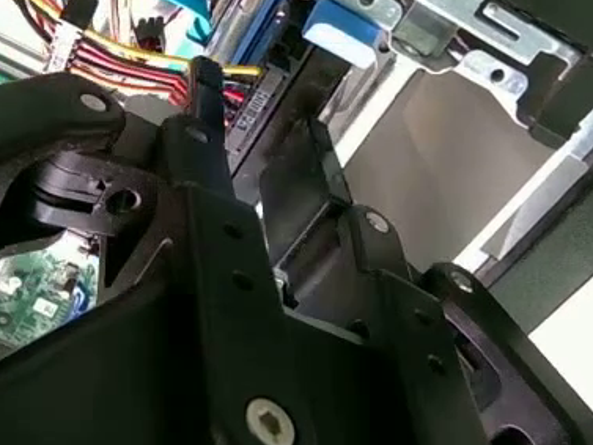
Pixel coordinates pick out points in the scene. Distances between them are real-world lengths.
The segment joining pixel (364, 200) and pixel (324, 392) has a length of 22 centimeters.
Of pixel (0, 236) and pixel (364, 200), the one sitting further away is pixel (364, 200).
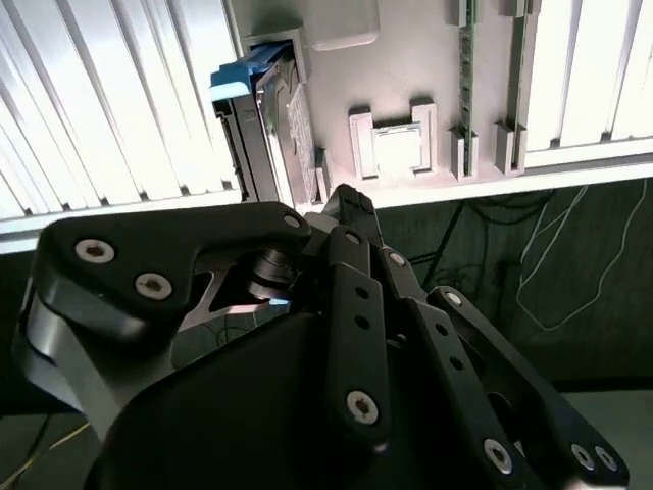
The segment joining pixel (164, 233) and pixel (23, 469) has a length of 221 centimeters.
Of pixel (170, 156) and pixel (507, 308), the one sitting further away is pixel (507, 308).
